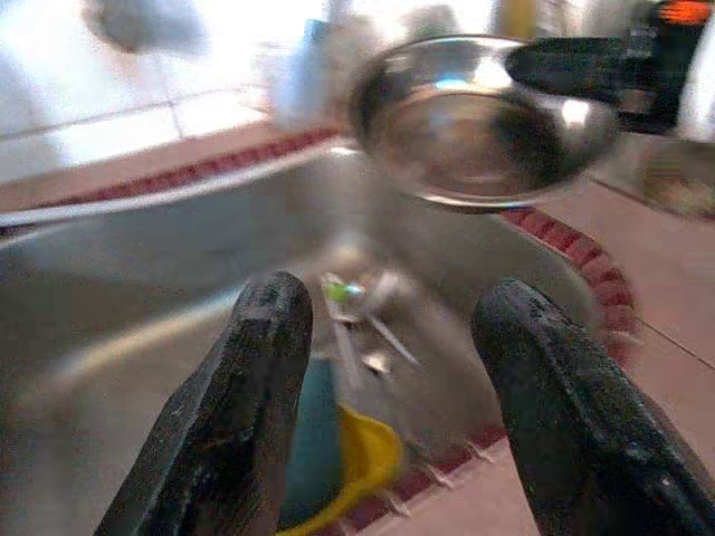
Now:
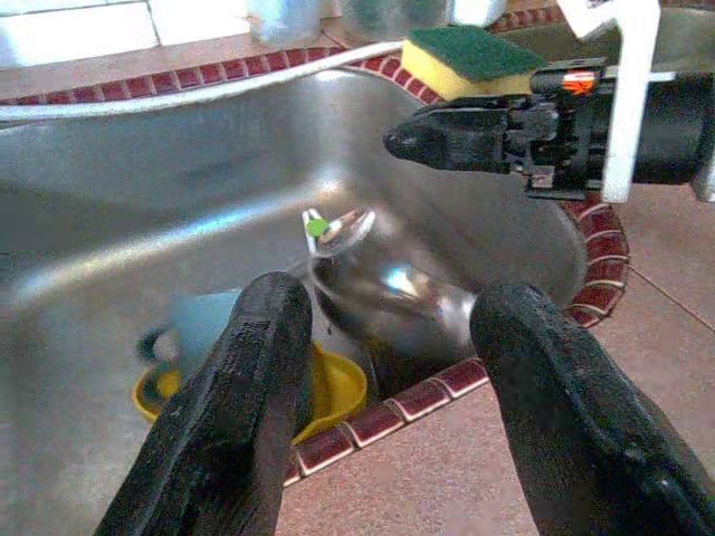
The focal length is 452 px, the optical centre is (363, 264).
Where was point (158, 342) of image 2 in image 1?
hidden
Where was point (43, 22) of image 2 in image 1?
[83, 129]
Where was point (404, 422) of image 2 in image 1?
[437, 484]
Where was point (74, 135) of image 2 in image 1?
[109, 225]
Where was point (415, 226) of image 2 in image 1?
[432, 288]
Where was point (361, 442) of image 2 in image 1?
[398, 507]
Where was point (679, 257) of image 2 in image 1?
[687, 304]
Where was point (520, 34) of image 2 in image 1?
hidden
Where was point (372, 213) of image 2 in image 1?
[388, 275]
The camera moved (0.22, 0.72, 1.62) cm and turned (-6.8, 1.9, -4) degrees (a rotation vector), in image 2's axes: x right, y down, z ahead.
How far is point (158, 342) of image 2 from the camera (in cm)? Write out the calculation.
Same point in image 1: hidden, so can't triangulate
Depth by eye ≈ 28.7 cm
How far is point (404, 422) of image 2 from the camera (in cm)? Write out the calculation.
Same point in image 1: (437, 484)
Lens distortion: small
Corrected for the turn = (437, 484) rotated by (6.8, -1.9, 4) degrees = (406, 424)
Shift in x = 406 - 404 = 2 px, too small to triangulate
Depth by eye ≈ 15.5 cm
